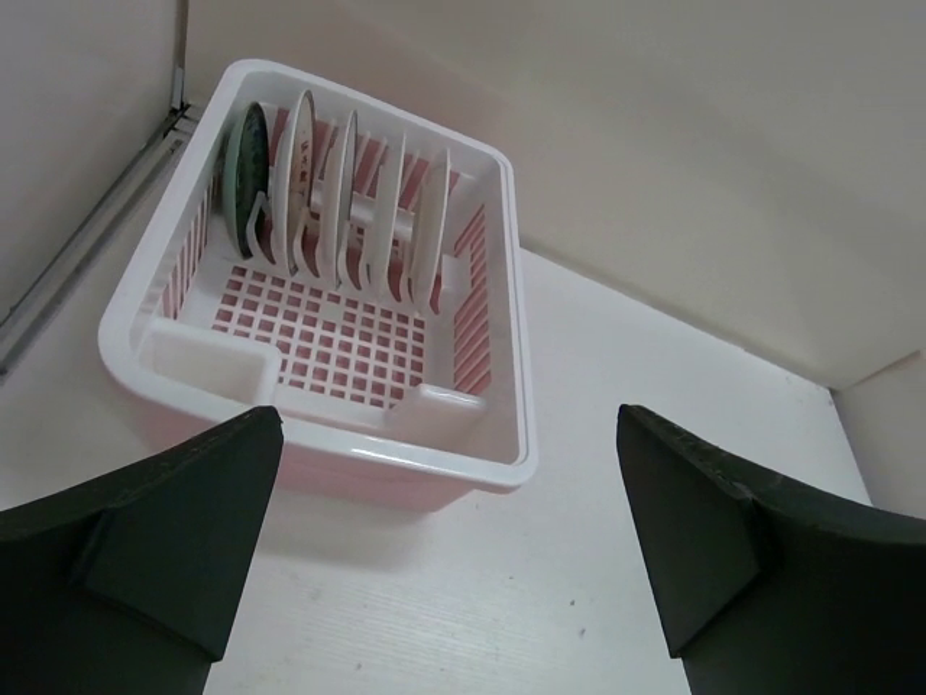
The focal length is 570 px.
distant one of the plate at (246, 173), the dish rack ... The dish rack
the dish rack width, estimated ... 31 cm
